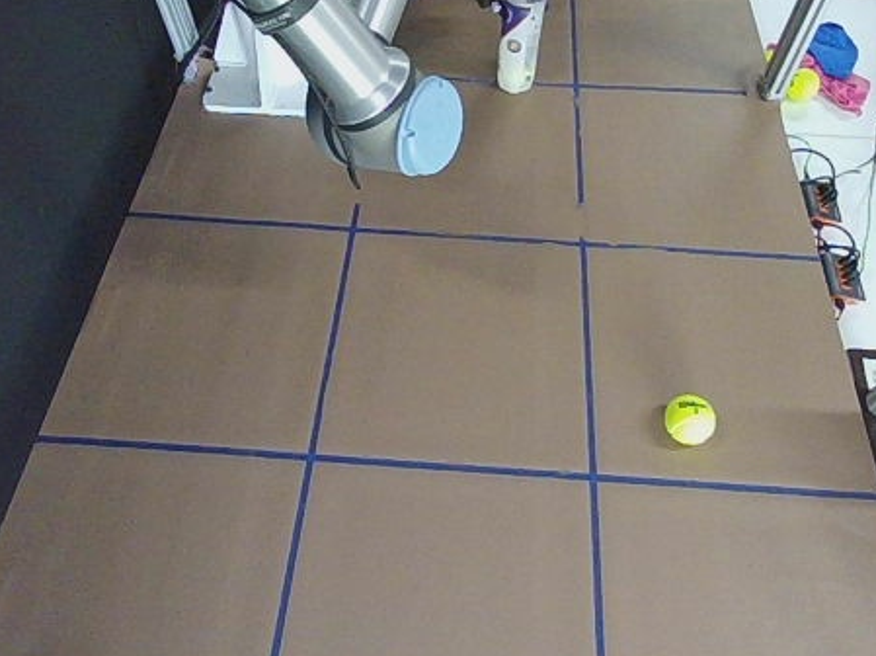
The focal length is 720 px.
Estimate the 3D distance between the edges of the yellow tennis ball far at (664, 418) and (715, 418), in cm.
6.9
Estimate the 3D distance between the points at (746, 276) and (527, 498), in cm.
53.2
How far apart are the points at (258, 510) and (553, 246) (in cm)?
62.1
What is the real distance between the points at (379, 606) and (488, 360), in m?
0.375
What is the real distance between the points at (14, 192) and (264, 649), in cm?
73.7
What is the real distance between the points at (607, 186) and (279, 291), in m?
0.609
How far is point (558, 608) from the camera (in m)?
0.911
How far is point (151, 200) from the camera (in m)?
1.286
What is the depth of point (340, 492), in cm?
99.3
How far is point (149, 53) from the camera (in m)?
1.481
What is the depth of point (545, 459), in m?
1.020
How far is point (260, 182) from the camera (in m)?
1.313
